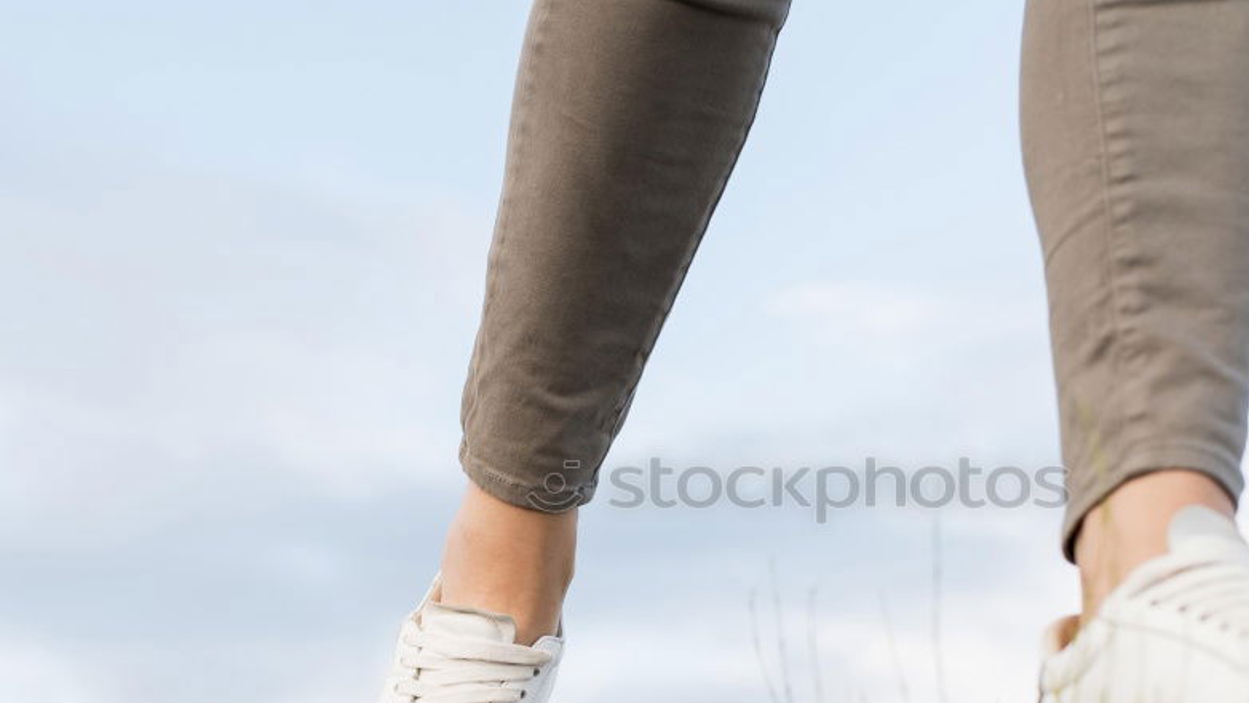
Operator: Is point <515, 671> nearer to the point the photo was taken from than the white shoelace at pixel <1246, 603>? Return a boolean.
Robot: false
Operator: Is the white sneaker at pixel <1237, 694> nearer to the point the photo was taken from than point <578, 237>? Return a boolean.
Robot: true
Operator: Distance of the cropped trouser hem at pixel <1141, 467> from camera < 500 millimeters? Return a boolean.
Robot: false
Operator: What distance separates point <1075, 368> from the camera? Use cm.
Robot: 116.9 centimeters
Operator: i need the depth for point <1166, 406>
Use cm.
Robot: 112.5 centimeters
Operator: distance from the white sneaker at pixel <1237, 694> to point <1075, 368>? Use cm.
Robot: 22.3 centimeters
